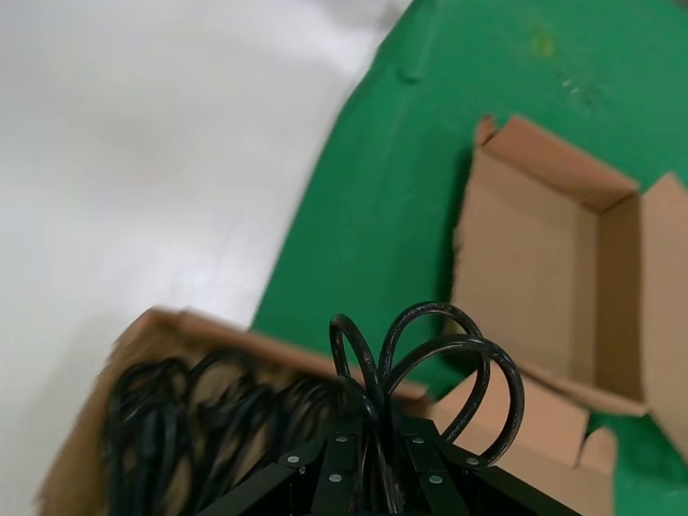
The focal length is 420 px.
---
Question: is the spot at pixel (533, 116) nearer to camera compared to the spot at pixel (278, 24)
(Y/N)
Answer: N

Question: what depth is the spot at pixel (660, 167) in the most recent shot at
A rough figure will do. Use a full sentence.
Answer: The spot at pixel (660, 167) in the most recent shot sits 584 mm from the camera.

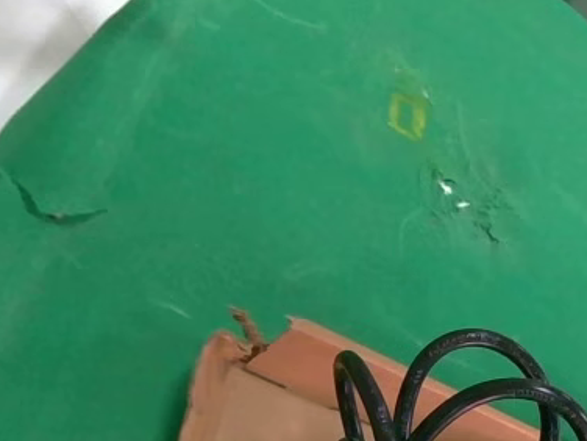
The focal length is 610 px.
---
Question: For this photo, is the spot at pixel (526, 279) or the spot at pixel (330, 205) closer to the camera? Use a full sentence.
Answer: In this photo, of the spot at pixel (526, 279) and the spot at pixel (330, 205), the one closer to the camera is the spot at pixel (330, 205).

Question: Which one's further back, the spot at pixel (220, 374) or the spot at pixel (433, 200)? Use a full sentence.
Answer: Of the spot at pixel (220, 374) and the spot at pixel (433, 200), the more remote from the camera is the spot at pixel (433, 200).

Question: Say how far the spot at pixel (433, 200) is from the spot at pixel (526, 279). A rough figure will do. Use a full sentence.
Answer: The distance from the spot at pixel (433, 200) to the spot at pixel (526, 279) is 96 mm.

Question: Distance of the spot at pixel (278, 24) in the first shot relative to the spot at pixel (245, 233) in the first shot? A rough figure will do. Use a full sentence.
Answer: The real-world distance between the spot at pixel (245, 233) in the first shot and the spot at pixel (278, 24) in the first shot is approximately 247 mm.

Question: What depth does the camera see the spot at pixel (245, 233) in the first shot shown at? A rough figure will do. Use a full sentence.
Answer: From where the picture was taken, the spot at pixel (245, 233) in the first shot shown is about 359 mm away.

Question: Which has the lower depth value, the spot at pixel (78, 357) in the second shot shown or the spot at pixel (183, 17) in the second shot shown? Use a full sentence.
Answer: Of the spot at pixel (78, 357) in the second shot shown and the spot at pixel (183, 17) in the second shot shown, the camera is closer to the spot at pixel (78, 357) in the second shot shown.

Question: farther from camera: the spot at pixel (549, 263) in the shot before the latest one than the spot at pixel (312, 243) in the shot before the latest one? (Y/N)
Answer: Y

